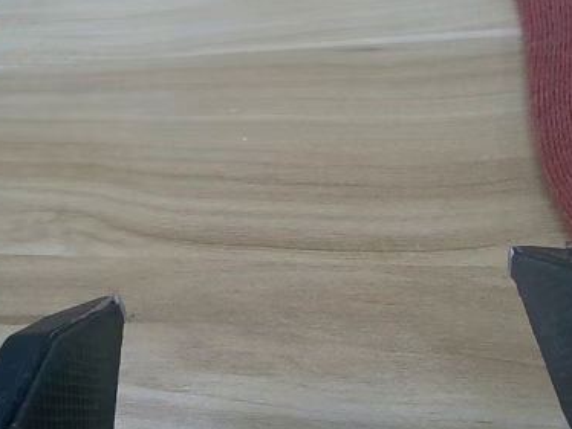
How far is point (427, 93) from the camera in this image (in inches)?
8.08

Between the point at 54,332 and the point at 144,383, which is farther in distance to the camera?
the point at 144,383

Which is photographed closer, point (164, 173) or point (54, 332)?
point (54, 332)

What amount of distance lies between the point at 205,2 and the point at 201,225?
10.6 cm

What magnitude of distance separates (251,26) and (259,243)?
3.80 inches

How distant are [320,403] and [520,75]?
0.12 m

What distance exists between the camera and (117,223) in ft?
0.66

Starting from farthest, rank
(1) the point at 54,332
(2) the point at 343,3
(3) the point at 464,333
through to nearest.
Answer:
(2) the point at 343,3
(3) the point at 464,333
(1) the point at 54,332

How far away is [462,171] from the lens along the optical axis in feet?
0.61

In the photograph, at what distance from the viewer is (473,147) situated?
19.0 centimetres

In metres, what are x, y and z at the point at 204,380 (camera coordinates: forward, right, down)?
(0.165, -0.023, 0.047)

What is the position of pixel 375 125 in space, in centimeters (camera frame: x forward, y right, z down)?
(20.3, 3.0, -2.9)

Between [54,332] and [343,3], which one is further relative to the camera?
[343,3]

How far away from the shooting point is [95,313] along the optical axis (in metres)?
0.10

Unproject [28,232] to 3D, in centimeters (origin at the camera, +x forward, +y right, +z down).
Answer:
(20.6, -8.9, 0.7)

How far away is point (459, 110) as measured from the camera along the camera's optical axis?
0.652 feet

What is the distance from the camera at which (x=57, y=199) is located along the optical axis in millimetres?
211

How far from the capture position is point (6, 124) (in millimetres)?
236

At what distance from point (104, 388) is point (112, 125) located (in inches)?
5.84

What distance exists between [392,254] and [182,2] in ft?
0.48

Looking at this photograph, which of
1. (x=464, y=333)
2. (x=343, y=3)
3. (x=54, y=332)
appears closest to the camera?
(x=54, y=332)

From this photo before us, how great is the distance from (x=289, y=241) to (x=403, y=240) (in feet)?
0.11

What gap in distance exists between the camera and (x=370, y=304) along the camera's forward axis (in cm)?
17.0
